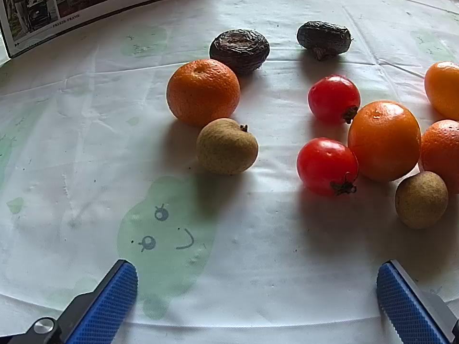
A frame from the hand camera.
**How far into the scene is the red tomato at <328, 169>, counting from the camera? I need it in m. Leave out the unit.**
0.12

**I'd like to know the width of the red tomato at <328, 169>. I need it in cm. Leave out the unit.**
3

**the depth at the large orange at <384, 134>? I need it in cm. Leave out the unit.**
12

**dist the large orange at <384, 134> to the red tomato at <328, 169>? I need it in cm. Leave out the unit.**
3

